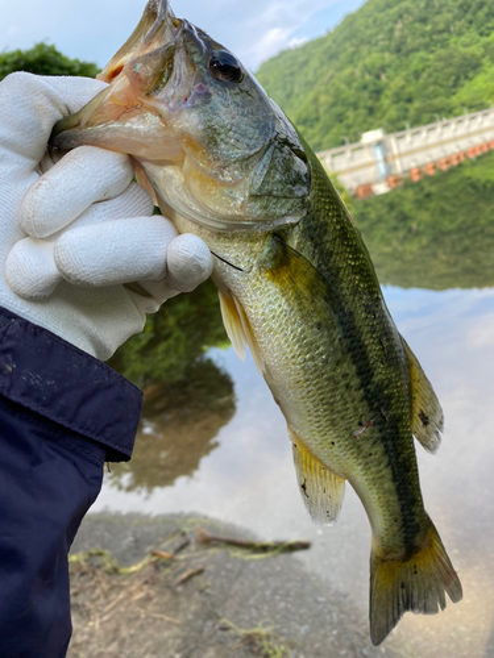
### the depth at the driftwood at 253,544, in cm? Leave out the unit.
146.6

